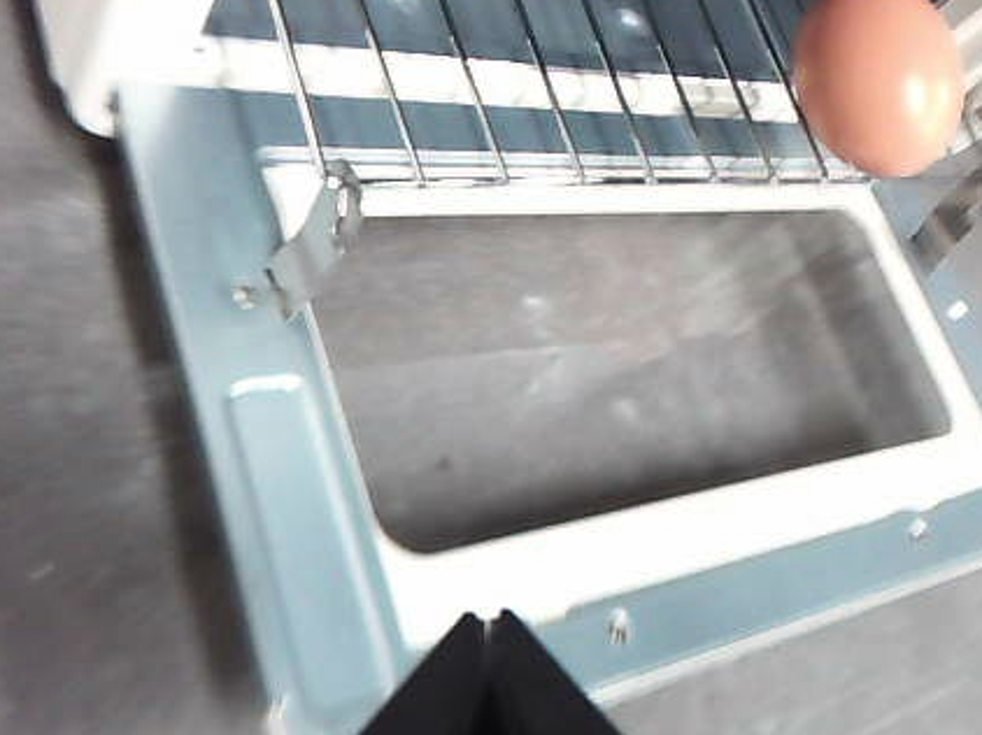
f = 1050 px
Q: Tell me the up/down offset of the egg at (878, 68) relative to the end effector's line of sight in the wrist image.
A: 4.8 centimeters up
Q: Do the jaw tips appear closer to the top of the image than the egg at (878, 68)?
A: no
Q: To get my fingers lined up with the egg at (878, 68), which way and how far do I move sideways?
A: 11.9 centimeters right
